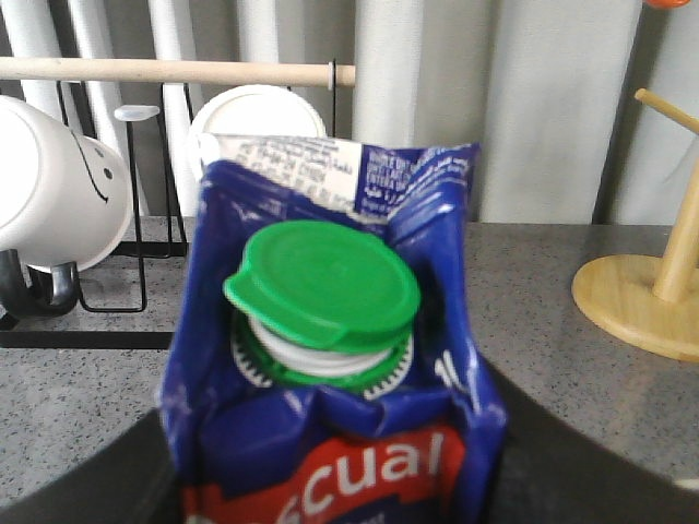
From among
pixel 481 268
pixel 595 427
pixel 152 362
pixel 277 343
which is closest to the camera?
pixel 277 343

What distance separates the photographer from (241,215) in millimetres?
99

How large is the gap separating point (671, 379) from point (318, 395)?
1.176 ft

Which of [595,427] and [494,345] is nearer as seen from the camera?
[595,427]

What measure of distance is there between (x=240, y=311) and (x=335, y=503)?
0.033 metres

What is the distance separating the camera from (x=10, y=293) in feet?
0.948

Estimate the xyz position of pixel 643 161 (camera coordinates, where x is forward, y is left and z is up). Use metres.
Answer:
(0.517, -0.281, 0.074)

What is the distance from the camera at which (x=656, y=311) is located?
1.324 ft

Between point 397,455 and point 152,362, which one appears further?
point 152,362

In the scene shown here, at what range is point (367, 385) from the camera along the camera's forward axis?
0.084 m

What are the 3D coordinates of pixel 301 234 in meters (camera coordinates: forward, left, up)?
(0.095, 0.009, 0.001)

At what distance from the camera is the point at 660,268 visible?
41.7 cm

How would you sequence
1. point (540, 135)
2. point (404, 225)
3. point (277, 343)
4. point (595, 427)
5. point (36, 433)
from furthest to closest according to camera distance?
point (540, 135), point (595, 427), point (36, 433), point (404, 225), point (277, 343)

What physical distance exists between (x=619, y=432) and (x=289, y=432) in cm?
30.4

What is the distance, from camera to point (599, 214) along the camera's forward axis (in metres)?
0.551

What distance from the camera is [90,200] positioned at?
0.304 m

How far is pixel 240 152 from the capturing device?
0.340 ft

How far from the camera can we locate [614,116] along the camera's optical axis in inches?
18.96

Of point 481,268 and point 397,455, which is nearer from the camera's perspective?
point 397,455

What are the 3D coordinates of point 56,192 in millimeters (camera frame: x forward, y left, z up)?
(279, 152, 23)

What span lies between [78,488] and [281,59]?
440 millimetres

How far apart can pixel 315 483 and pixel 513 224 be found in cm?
50.1

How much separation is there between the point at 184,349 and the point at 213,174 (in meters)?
0.036
